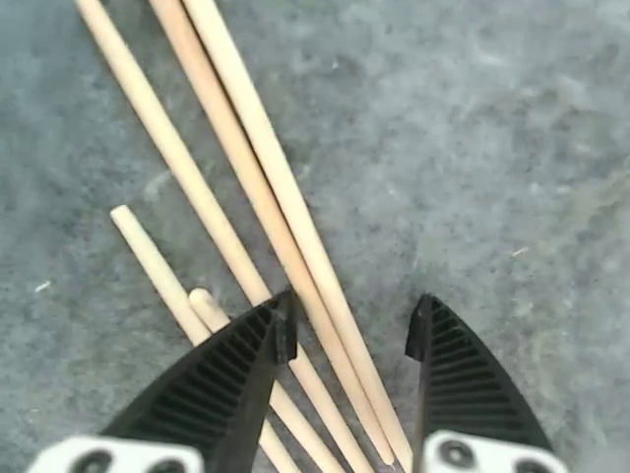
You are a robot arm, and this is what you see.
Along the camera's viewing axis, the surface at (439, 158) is 11.4 cm out.
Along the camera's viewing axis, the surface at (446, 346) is 10.5 cm out.
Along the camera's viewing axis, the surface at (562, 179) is 11.7 cm out.
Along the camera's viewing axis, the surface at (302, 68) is 10.6 cm out.
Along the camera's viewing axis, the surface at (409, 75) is 10.7 cm out.
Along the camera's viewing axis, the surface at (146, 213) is 11.8 cm out.
